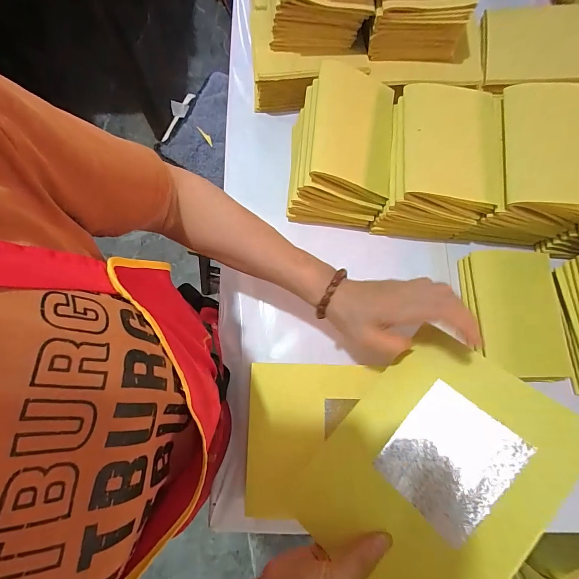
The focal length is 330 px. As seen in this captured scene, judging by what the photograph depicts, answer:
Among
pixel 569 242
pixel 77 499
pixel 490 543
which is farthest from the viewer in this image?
pixel 569 242

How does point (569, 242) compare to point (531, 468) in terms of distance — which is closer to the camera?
point (531, 468)

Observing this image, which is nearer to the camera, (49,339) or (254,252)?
(49,339)

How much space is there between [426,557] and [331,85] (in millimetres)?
569

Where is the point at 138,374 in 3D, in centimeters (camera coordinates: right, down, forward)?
(-8.1, 4.6, 18.0)

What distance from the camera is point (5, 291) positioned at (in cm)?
14.7

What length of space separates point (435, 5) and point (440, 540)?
583mm

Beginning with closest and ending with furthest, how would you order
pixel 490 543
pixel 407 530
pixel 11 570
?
pixel 11 570 < pixel 490 543 < pixel 407 530

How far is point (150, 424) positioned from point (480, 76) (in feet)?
1.957

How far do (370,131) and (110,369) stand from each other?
0.555 metres

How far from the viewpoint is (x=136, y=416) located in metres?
0.177

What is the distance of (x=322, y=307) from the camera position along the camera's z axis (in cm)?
31.1

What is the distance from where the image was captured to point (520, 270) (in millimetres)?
436

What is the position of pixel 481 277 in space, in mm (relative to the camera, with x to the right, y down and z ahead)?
(263, -16, 456)

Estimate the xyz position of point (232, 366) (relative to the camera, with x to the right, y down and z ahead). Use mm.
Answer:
(-74, 100, 431)

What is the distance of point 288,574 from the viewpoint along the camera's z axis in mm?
270

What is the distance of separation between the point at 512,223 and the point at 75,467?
1.640ft

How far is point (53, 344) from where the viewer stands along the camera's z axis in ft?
0.496

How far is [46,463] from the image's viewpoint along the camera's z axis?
14.7 cm

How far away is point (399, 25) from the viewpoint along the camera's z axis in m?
0.441

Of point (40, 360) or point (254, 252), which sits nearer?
point (40, 360)

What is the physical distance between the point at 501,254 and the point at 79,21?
1.988 meters

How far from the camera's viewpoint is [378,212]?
45.0 centimetres
